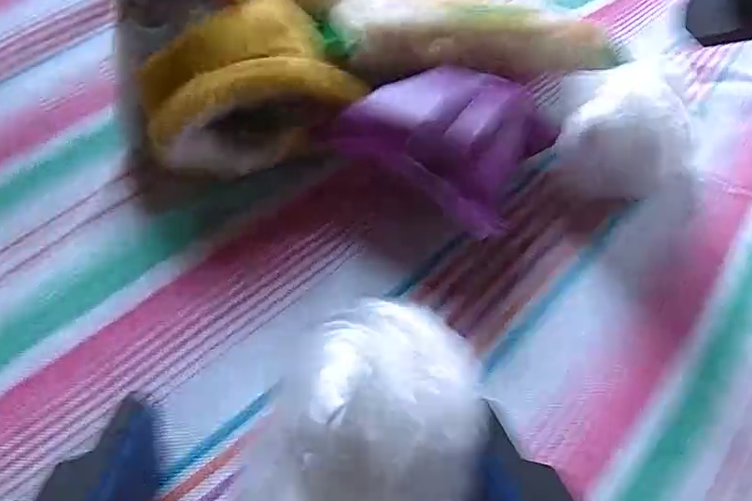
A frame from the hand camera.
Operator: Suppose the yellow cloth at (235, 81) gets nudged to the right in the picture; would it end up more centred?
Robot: yes
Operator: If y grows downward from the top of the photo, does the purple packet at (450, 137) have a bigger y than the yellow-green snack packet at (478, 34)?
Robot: yes
